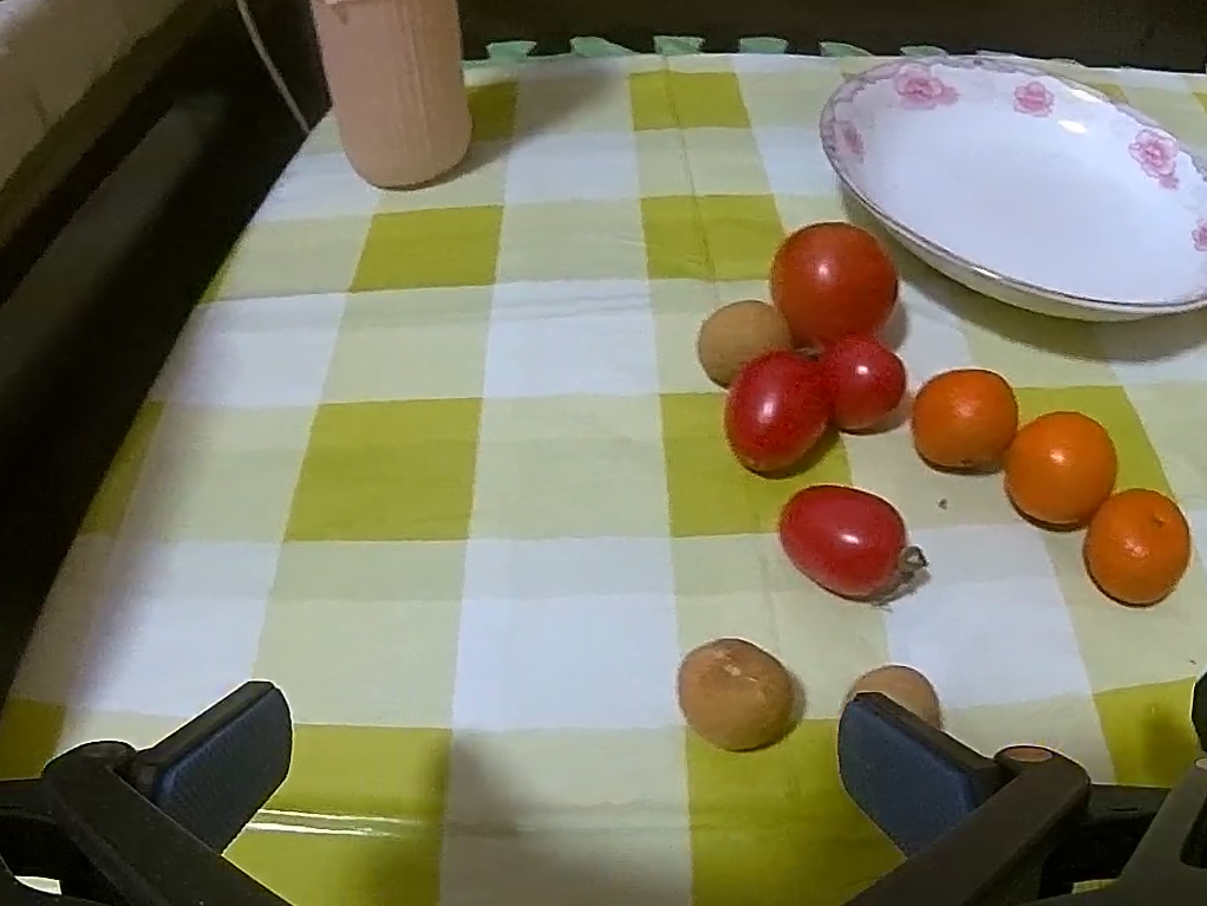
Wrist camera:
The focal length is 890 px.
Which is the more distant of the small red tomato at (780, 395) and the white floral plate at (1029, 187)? The white floral plate.
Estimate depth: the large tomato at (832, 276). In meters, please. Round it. Approx. 0.26 meters.
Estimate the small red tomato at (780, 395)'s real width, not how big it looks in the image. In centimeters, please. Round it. Approx. 3 centimeters.
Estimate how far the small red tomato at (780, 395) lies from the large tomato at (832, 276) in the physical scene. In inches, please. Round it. Approx. 2 inches.
